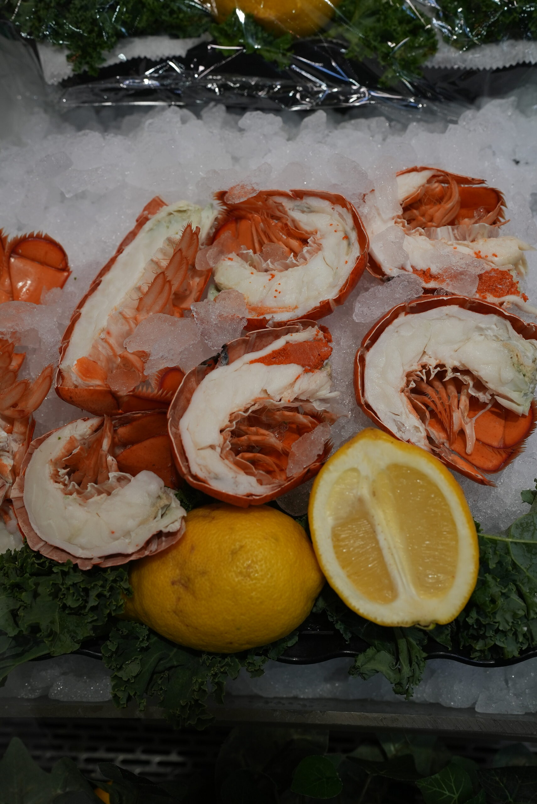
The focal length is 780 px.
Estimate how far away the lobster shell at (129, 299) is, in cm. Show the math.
Edge pixels: (160, 198), (97, 415)
Actual span ≈ 12.7 cm
Span in the image = √((160 - 97)² + (415 - 198)²) = 226 px
Distance = focal length × actual span / span in the image = 780 × 12.7 / 226 = 43.8 cm
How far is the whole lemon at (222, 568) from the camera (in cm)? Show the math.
Edge pixels: (129, 577), (323, 577)
Actual span ≈ 8.7 cm
Span in the image = 323 - 129 = 194 px
Distance = focal length × actual span / span in the image = 780 × 8.7 / 194 = 35.0 cm
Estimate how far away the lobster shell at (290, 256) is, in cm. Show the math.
Edge pixels: (212, 242), (368, 242)
Actual span ≈ 9.1 cm
Span in the image = 368 - 212 = 156 px
Distance = focal length × actual span / span in the image = 780 × 9.1 / 156 = 45.5 cm
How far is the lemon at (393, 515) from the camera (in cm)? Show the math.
Edge pixels: (385, 433), (385, 626)
Actual span ≈ 8.5 cm
Span in the image = 626 - 433 = 193 px
Distance = focal length × actual span / span in the image = 780 × 8.5 / 193 = 34.4 cm
